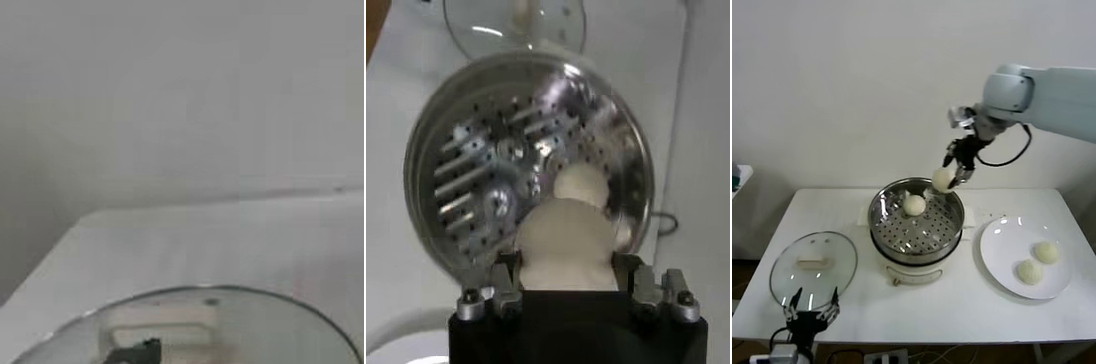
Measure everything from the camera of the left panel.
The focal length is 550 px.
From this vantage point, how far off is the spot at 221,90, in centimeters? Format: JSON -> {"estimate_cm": 69.6}
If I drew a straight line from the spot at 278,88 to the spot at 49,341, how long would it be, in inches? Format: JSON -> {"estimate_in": 15.8}
